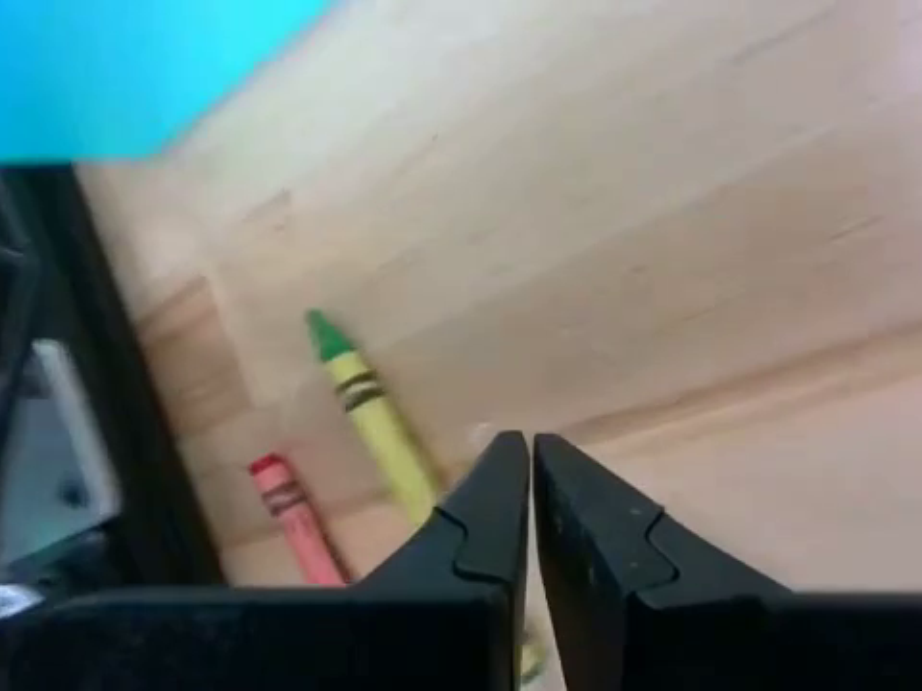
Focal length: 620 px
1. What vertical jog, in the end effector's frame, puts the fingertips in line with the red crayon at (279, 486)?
3.1 centimeters down.
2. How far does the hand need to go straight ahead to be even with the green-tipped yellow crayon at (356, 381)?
~3.5 centimeters.
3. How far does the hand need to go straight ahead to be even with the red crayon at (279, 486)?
~4.0 centimeters.
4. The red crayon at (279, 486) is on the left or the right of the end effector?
Left.
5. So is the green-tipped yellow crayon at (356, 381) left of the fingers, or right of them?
Left.
